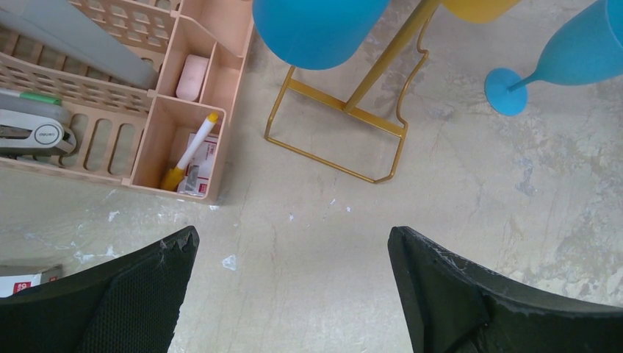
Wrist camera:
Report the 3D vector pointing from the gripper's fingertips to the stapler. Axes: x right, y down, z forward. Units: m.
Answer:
(-0.262, -0.067, 0.149)
